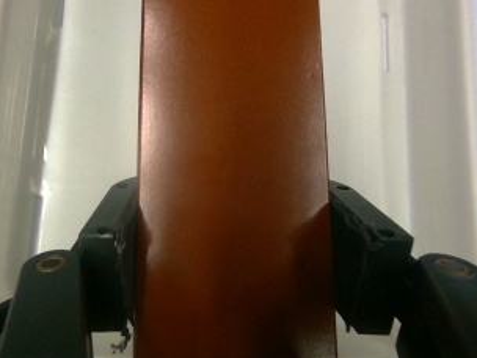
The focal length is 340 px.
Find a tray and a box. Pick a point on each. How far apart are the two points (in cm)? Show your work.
Tray: pixel (19, 157), depth ≈ 14.8 cm
Box: pixel (231, 157), depth ≈ 7.8 cm
Difference in the image plane ≈ 8.5 cm
Depth difference = 14.8 - 7.8 = 7.0 cm
Straight-line distance = sqrt(difference in the image plane^2 + depth difference^2) = sqrt(8.5^2 + 7.0^2) = 11.0 cm
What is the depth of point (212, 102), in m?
0.080
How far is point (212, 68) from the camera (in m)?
0.081
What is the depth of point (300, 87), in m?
0.080
